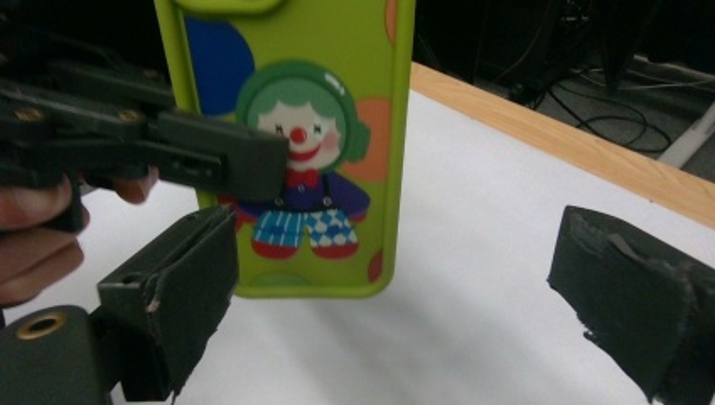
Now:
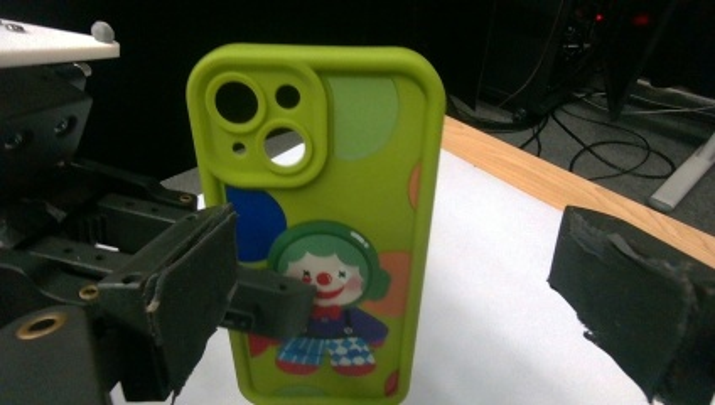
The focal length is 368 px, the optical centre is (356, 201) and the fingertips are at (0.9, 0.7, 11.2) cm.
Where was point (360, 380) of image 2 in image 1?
[342, 264]
